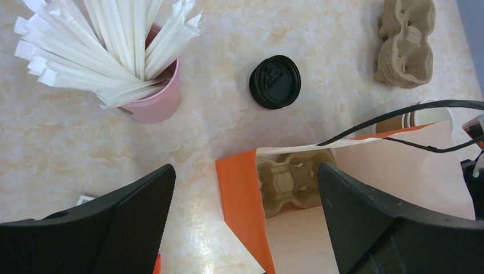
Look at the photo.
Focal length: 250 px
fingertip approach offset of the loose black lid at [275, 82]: 28.9 centimetres
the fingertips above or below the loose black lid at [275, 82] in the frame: below
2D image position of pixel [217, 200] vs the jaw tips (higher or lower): lower
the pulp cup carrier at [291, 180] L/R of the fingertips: right
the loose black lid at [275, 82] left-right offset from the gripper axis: 5.3 centimetres to the right
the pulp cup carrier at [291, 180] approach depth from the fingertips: 15.3 centimetres
